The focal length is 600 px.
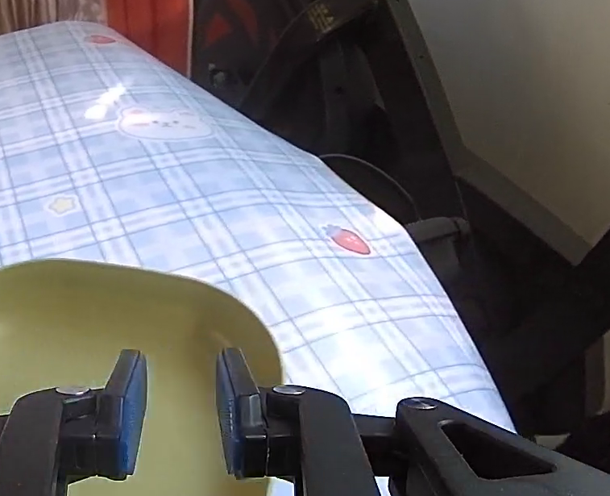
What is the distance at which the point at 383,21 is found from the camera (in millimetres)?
602

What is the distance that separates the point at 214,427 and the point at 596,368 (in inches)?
17.32

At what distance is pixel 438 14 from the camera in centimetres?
88.2

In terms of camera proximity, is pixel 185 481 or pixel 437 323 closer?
pixel 185 481

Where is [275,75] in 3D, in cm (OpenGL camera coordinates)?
(-3.3, 21.2, -72.4)

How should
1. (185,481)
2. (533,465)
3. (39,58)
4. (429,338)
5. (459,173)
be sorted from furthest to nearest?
(459,173) → (39,58) → (429,338) → (185,481) → (533,465)

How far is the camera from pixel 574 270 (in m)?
0.471

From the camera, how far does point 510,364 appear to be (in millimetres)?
569

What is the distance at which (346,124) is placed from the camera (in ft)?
2.306

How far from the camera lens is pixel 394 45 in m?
0.602

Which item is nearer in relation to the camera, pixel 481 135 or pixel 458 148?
pixel 458 148

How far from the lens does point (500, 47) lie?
0.808 metres

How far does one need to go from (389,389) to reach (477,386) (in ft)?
0.182

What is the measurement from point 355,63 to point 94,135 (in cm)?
37.3

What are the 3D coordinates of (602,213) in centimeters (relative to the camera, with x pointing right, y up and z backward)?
(40.9, 4.1, -74.8)

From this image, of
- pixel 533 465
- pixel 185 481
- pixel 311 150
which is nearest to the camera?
pixel 533 465

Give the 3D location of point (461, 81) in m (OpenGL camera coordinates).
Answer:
(0.251, 0.252, -0.896)

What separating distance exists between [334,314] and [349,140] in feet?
1.493

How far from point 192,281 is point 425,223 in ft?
0.706

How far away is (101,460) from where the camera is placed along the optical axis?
0.084 metres

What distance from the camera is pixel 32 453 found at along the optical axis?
0.226ft

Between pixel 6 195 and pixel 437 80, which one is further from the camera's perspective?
pixel 437 80

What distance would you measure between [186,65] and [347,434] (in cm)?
74.8
